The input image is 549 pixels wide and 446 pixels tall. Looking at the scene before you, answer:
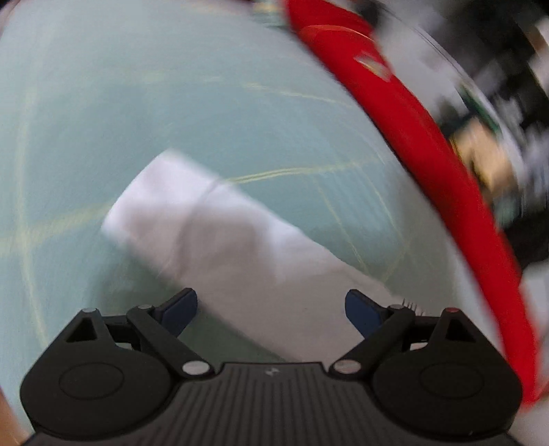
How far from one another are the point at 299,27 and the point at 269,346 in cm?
83.7

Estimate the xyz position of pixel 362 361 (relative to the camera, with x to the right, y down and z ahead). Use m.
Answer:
(0.024, 0.037, 0.060)

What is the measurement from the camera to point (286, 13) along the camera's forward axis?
635 millimetres

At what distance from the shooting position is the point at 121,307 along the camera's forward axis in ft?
0.421

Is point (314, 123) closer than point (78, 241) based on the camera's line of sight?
No

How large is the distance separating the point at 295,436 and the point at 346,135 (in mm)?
455

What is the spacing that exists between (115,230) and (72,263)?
0.124ft

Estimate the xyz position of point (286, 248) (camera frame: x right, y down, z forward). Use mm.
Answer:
(10, 21, 217)

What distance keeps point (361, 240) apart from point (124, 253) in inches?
9.68

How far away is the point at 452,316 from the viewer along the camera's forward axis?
7.5 cm

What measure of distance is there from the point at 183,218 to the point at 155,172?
0.152 feet

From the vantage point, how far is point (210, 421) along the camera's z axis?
0.039m

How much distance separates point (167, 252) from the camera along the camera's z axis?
0.162 m

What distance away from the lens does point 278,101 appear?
0.344m

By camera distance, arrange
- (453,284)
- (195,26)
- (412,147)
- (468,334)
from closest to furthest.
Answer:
(468,334) < (195,26) < (453,284) < (412,147)

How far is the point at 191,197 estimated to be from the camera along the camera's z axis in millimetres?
192

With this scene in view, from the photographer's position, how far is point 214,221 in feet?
0.628

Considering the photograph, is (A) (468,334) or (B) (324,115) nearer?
(A) (468,334)

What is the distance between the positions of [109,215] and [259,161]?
155 millimetres

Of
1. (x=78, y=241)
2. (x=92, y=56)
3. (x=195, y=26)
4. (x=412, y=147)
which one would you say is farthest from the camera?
(x=412, y=147)

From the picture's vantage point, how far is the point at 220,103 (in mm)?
271

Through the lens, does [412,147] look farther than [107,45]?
Yes

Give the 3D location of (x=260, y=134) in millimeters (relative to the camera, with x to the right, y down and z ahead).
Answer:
(-15, -101, 282)
